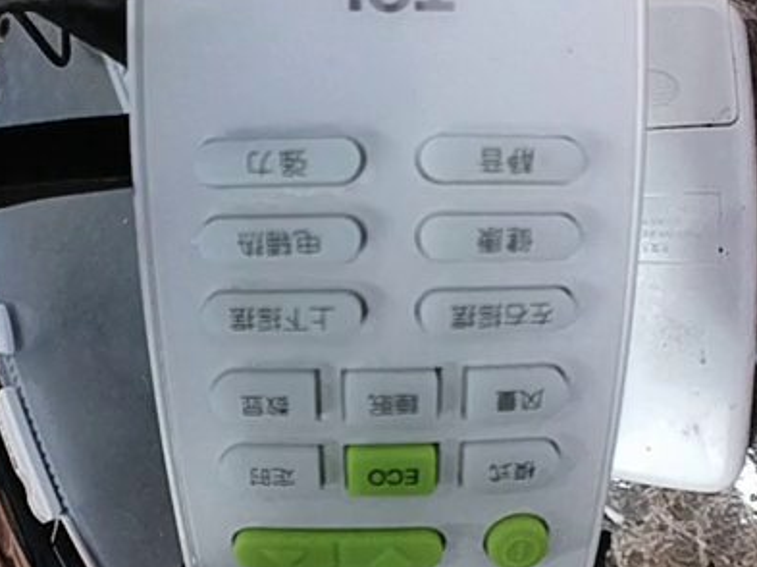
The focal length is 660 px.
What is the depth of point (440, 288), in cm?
6.8
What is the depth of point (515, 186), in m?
0.066
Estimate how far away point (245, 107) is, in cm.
6.3
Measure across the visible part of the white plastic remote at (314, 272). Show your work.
Actual span ≈ 5.3 cm
Opposite edges: (143, 272), (632, 272)
Apparent span = 632 - 143 = 489 px
